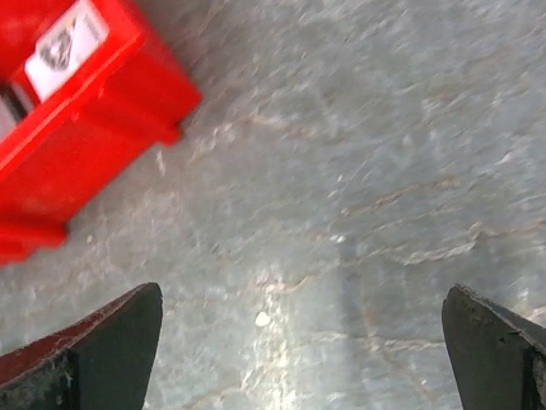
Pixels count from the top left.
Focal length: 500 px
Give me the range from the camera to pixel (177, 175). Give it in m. 0.275 m
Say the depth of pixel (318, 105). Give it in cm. 25.4 cm
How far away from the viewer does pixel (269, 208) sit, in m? 0.255 m
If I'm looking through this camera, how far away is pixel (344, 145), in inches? 9.7 in
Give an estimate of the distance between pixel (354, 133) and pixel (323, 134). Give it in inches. 0.6 in
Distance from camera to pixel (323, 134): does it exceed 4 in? yes
